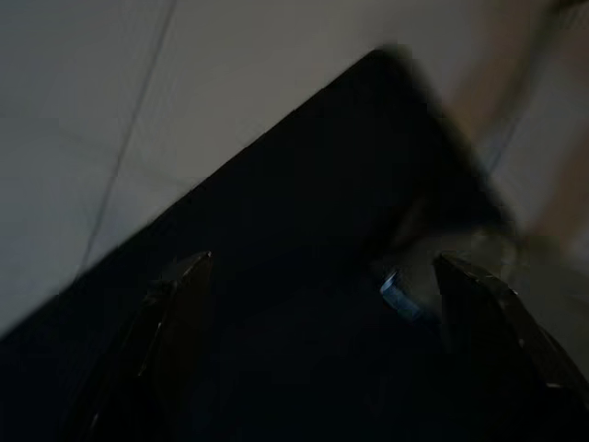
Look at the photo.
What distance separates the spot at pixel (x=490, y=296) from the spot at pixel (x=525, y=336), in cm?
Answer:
1.2
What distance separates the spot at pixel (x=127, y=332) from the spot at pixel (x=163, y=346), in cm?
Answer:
0.8
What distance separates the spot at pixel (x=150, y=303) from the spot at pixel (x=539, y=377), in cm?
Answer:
7.8
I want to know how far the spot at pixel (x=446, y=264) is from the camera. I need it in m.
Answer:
0.108
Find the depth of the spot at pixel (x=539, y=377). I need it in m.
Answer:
0.066
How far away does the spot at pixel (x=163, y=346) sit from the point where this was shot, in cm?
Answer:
7.3
